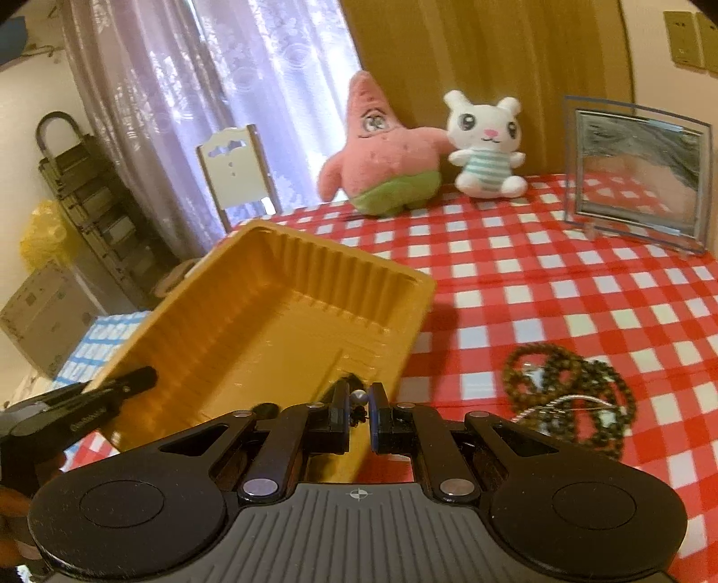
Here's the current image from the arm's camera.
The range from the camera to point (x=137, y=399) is 0.24 m.
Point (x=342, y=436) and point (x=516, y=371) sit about 0.21 m from each other.
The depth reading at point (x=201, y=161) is 1.43 m.
